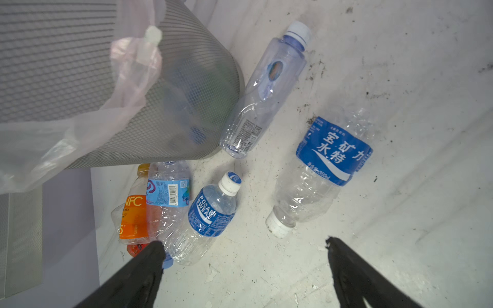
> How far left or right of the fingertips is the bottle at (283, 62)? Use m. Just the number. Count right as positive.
0.053
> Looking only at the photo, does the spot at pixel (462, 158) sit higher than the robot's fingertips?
yes
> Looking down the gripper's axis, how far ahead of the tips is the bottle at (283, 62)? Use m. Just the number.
0.179
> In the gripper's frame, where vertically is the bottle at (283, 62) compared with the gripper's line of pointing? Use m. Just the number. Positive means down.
-0.080
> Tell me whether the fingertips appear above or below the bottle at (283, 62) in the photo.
below
